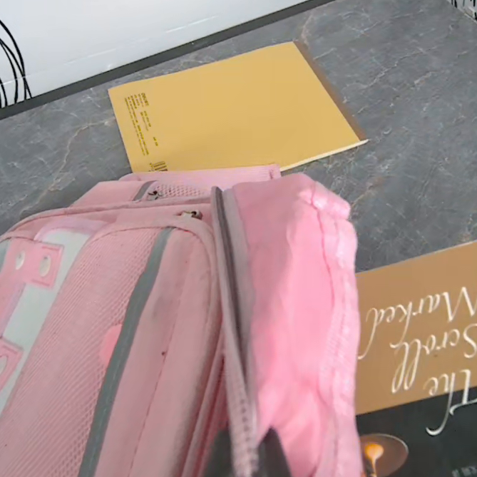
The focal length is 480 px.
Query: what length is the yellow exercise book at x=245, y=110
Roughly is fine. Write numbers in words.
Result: Twenty-five centimetres.
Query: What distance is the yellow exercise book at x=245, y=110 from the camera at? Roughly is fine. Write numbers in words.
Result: Fifty-five centimetres.
